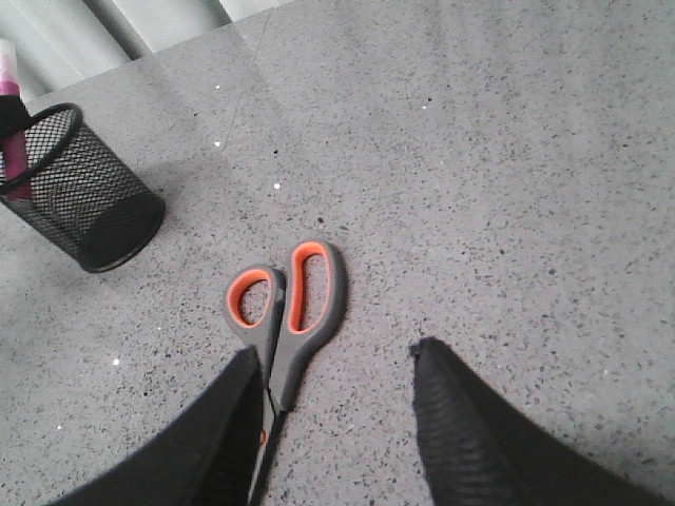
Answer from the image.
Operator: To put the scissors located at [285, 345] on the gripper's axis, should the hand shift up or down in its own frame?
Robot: Down.
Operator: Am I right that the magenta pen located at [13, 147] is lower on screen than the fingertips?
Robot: No.
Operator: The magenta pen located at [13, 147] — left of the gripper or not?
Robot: Yes.
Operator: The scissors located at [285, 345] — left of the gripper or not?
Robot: Yes.
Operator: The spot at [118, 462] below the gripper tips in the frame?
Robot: Yes.
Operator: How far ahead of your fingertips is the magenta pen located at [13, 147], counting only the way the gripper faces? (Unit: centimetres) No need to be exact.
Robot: About 25 centimetres.
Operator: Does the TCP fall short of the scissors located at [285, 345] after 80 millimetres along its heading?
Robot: Yes.
